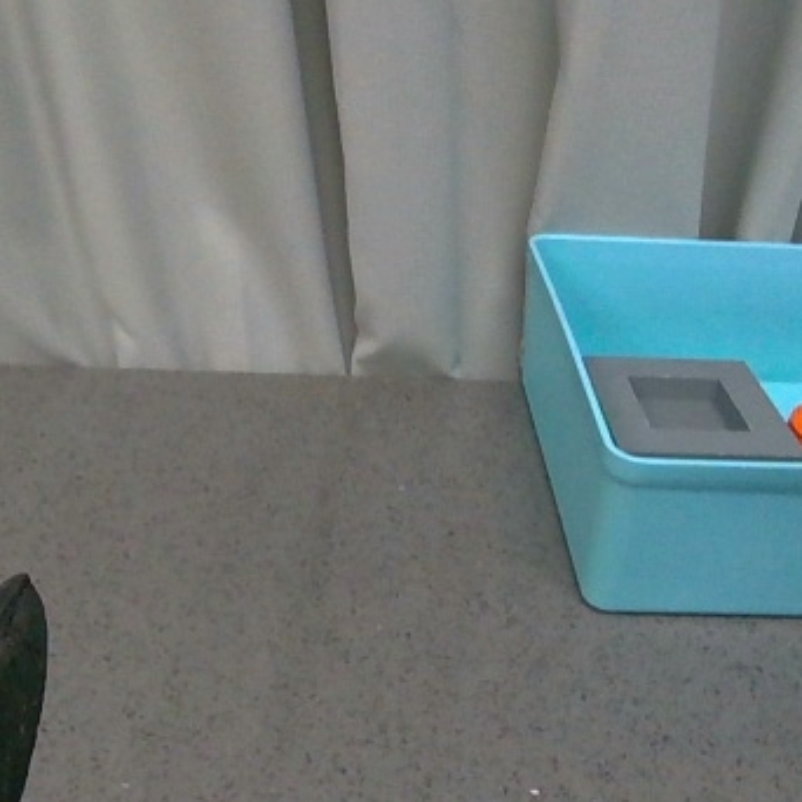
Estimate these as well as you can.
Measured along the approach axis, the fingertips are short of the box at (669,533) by 264 mm.
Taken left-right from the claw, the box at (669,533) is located 142 mm to the right.
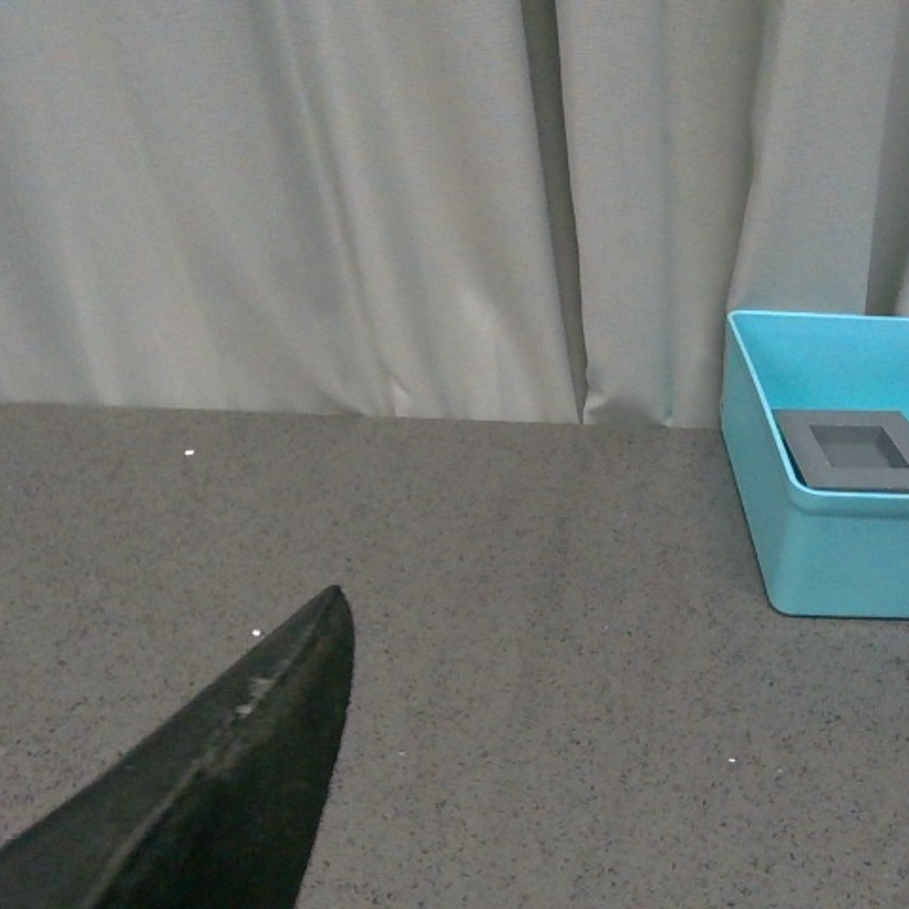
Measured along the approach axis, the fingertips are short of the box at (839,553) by 265 mm.
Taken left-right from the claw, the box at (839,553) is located 144 mm to the right.
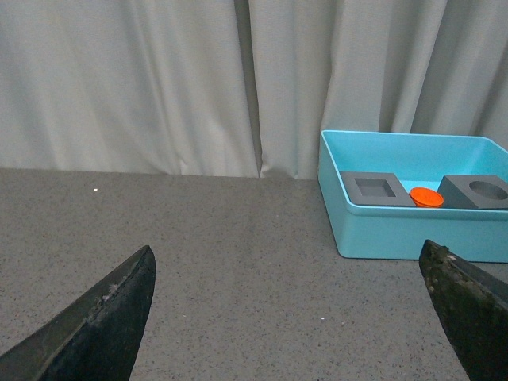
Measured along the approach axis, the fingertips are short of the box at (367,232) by 265 mm.
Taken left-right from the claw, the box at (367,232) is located 145 mm to the right.
